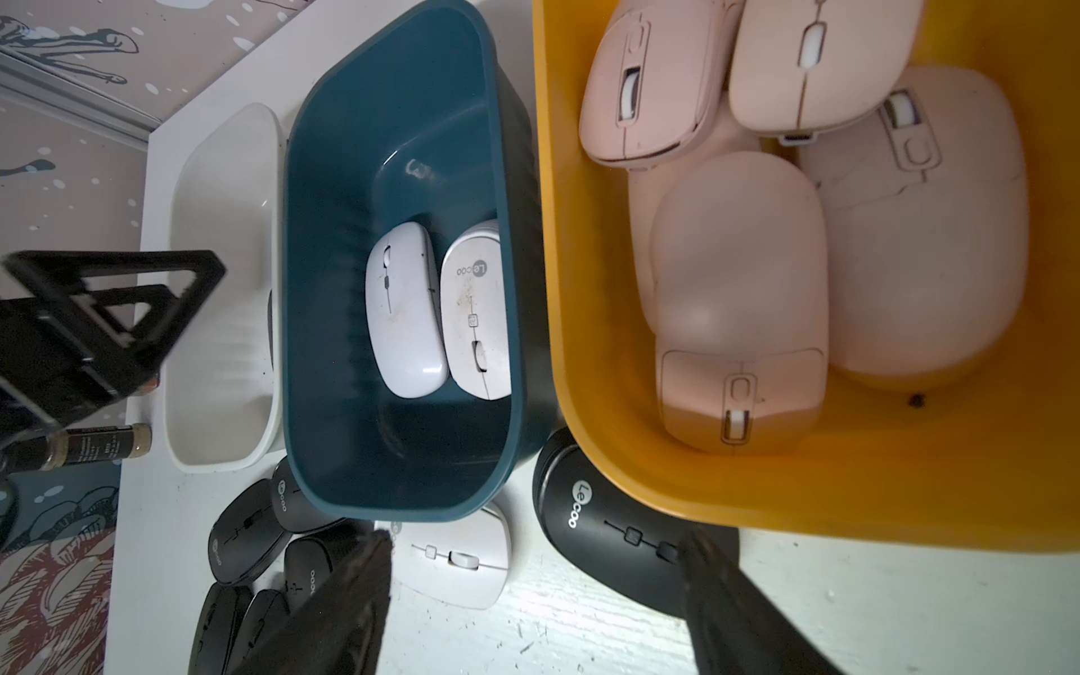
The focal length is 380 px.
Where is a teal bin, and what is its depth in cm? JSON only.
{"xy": [410, 144], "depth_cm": 27.9}
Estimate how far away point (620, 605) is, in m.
0.191
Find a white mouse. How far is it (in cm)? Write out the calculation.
Pixel: (399, 282)
Edge pixels: (393, 229), (414, 397)
Apparent size = √((414 - 393)² + (397 - 229)²) = 169 px
Real size ≈ 10.7 cm
Distance = focal length × real size / apparent size = 380 × 10.7 / 169 = 24.1 cm
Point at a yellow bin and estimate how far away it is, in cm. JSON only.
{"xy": [962, 472], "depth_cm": 11.8}
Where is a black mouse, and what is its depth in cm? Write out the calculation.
Pixel: (245, 542)
Edge pixels: (223, 511), (273, 560)
Apparent size = √((273 - 223)² + (560 - 511)²) = 70 px
Real size ≈ 5.8 cm
Distance = focal length × real size / apparent size = 380 × 5.8 / 70 = 31.5 cm
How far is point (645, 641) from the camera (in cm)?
18.4
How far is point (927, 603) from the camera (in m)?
0.140
